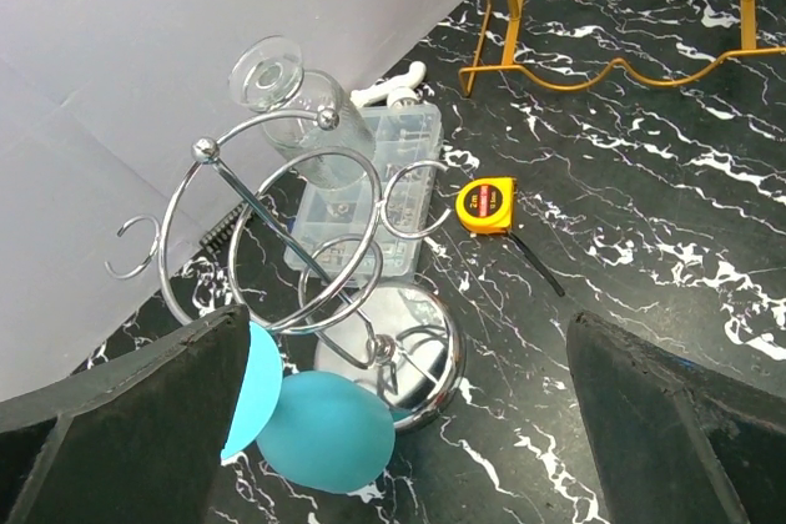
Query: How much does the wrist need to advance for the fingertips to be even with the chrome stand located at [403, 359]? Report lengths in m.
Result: 0.163 m
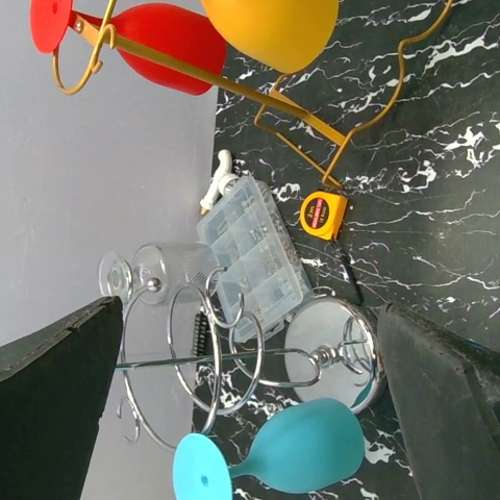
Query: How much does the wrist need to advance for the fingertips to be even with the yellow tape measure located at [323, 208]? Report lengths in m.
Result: 0.324 m
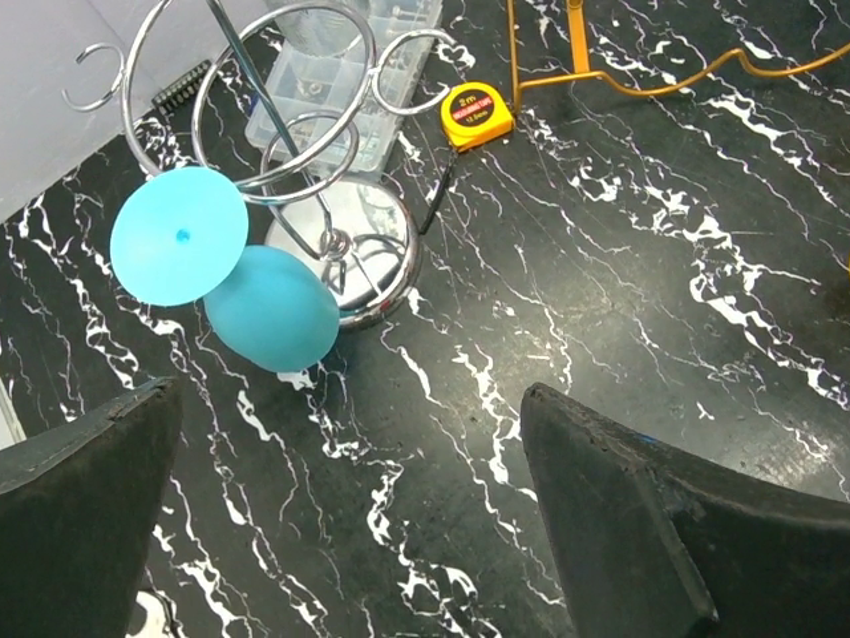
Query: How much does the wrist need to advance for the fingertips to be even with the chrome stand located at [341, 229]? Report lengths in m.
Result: 0.312 m
